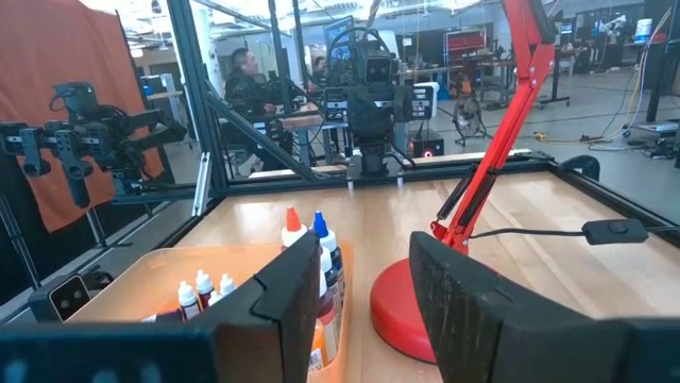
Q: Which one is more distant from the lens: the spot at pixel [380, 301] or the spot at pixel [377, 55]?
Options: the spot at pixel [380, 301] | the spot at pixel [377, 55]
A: the spot at pixel [377, 55]
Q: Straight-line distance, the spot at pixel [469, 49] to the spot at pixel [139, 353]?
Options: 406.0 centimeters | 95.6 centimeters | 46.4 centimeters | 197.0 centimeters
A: 406.0 centimeters
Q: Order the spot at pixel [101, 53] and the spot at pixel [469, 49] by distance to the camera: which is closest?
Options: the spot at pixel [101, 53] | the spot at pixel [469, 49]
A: the spot at pixel [101, 53]
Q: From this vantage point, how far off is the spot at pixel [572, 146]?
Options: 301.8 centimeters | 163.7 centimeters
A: 301.8 centimeters
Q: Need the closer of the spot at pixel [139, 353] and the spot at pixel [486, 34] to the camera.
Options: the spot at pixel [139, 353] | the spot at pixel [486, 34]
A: the spot at pixel [139, 353]
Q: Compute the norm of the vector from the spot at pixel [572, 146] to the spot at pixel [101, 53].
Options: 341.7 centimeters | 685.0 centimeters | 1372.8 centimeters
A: 341.7 centimeters
